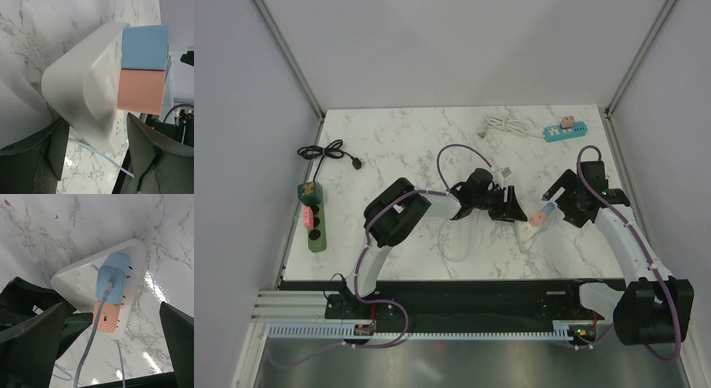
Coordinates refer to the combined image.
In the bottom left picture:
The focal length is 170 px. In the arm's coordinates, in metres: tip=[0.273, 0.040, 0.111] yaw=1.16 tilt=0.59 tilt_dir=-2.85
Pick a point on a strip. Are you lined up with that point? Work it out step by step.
Strip: at (133, 260)
Where the gripper would land: (122, 293)
Gap right in the picture ≈ -0.004 m
Gap up in the picture ≈ 0.021 m
Picture right, in the arm's axes = (cos(yaw), sin(yaw)) = (cos(1.16), sin(1.16)) = (0.399, 0.917)
Picture up, in the arm's axes = (-sin(yaw), cos(yaw)) = (-0.917, 0.399)
Move = gap right · picture right + gap up · picture up = -0.004 · (0.399, 0.917) + 0.021 · (-0.917, 0.399) = (-0.021, 0.005) m
New position = tip + move = (0.273, 0.040) + (-0.021, 0.005) = (0.252, 0.045) m
Distance to move = √((-0.021)² + 0.005²) = 0.022 m
Lined up (within 0.02 m)? 0.022 ≥ 0.02, so no
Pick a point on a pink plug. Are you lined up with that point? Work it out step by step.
Pink plug: at (106, 316)
Where the gripper would land: (122, 293)
Gap right in the picture ≈ -0.018 m
Gap up in the picture ≈ -0.033 m
Picture right, in the arm's axes = (cos(yaw), sin(yaw)) = (cos(1.16), sin(1.16)) = (0.399, 0.917)
Picture up, in the arm's axes = (-sin(yaw), cos(yaw)) = (-0.917, 0.399)
Move = gap right · picture right + gap up · picture up = -0.018 · (0.399, 0.917) + (-0.033) · (-0.917, 0.399) = (0.023, -0.030) m
New position = tip + move = (0.273, 0.040) + (0.023, -0.030) = (0.296, 0.010) m
Distance to move = √(0.023² + (-0.030)²) = 0.038 m
Lined up (within 0.02 m)? 0.038 ≥ 0.02, so no
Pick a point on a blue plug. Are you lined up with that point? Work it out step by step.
Blue plug: at (111, 280)
Where the gripper would land: (122, 293)
Gap right in the picture ≈ -0.010 m
Gap up in the picture ≈ 0.013 m
Picture right, in the arm's axes = (cos(yaw), sin(yaw)) = (cos(1.16), sin(1.16)) = (0.399, 0.917)
Picture up, in the arm's axes = (-sin(yaw), cos(yaw)) = (-0.917, 0.399)
Move = gap right · picture right + gap up · picture up = -0.010 · (0.399, 0.917) + 0.013 · (-0.917, 0.399) = (-0.016, -0.004) m
New position = tip + move = (0.273, 0.040) + (-0.016, -0.004) = (0.257, 0.036) m
Distance to move = √((-0.016)² + (-0.004)²) = 0.016 m
Lined up (within 0.02 m)? 0.016 < 0.02, so yes
